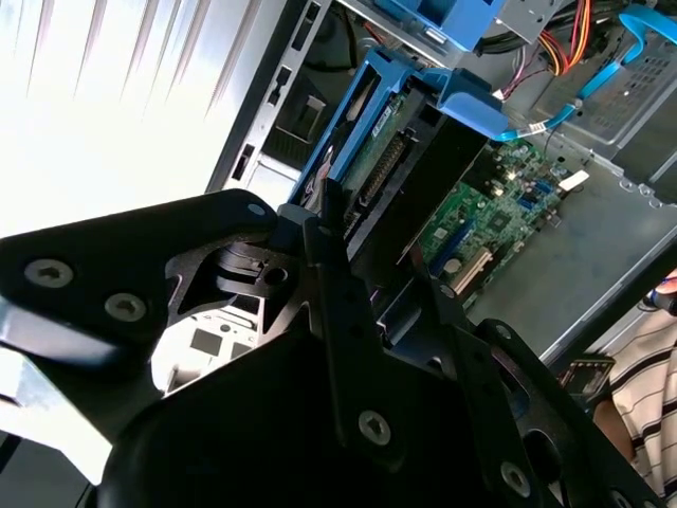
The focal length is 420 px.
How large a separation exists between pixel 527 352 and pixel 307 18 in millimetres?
212

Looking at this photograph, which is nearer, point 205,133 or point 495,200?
point 205,133

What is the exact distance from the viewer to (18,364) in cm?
6.5

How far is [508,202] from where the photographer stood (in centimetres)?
47.2

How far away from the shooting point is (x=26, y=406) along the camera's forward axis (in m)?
0.07

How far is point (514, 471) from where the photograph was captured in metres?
0.07

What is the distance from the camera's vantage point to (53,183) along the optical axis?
451mm

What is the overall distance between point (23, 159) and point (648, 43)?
23.10 inches

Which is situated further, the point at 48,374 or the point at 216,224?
the point at 216,224

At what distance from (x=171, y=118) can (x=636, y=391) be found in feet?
2.59

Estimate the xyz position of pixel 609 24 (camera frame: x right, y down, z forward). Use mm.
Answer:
(239, -199, 362)

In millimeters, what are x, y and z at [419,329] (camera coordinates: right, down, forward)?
(23, 22, 117)

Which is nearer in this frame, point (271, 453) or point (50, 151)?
point (271, 453)

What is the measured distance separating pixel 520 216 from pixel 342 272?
1.435ft

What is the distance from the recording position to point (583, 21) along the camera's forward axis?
32.7cm

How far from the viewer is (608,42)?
1.194ft

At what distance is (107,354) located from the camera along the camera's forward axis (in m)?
0.07

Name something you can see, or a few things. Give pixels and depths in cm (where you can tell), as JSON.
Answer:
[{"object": "disk", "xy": [372, 159]}, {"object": "striped sleeve", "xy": [645, 393], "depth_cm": 67.2}]
